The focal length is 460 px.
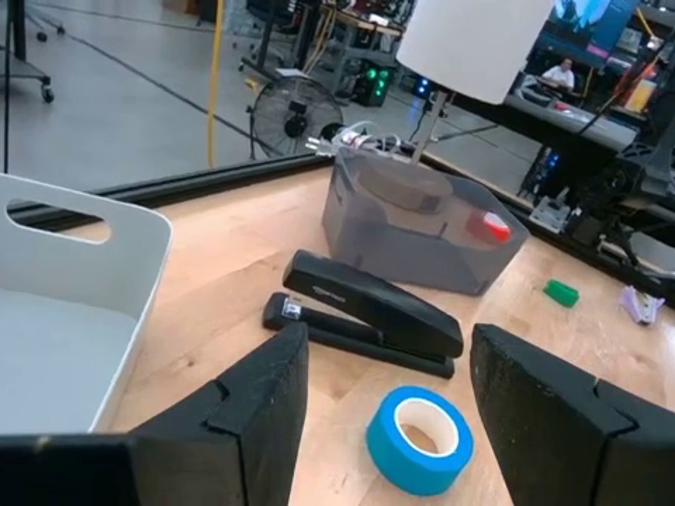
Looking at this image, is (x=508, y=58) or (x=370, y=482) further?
(x=508, y=58)

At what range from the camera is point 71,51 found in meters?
3.739

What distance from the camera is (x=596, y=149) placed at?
0.951 m

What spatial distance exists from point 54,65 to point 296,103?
193.0 cm

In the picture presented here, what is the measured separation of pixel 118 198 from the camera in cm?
39.8

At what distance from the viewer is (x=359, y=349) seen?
0.347 metres

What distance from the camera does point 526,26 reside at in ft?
1.786

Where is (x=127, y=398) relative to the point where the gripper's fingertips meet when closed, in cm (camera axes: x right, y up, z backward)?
(-13.1, -6.2, -14.8)

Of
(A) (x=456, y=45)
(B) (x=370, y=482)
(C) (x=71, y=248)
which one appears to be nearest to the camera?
(B) (x=370, y=482)

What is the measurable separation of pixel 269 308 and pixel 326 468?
13.1 cm

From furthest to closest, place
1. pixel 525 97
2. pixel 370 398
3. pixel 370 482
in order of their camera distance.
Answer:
1. pixel 525 97
2. pixel 370 398
3. pixel 370 482

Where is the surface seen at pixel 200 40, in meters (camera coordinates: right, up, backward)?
(-1.566, 2.431, -5.220)

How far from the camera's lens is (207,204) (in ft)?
1.541

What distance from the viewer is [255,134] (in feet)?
10.259

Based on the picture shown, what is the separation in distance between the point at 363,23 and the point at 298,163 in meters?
4.107

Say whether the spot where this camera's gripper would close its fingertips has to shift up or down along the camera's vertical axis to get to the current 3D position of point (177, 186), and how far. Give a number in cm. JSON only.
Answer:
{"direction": "up", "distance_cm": 8.5}

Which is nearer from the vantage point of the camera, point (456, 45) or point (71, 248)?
point (71, 248)

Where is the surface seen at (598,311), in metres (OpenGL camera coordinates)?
(0.326, -0.073, -0.560)

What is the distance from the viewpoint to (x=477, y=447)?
0.307m

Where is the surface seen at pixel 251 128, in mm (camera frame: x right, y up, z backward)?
(-590, 848, -3123)

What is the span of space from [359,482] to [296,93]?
9.545 feet

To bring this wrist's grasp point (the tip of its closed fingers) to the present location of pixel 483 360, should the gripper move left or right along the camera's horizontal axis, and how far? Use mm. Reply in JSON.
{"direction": "right", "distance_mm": 19}

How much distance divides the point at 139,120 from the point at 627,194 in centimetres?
299.5

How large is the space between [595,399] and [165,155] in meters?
2.856

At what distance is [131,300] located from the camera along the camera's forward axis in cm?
30.2

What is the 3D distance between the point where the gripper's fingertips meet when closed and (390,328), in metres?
0.236

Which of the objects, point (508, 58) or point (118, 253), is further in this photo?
point (508, 58)
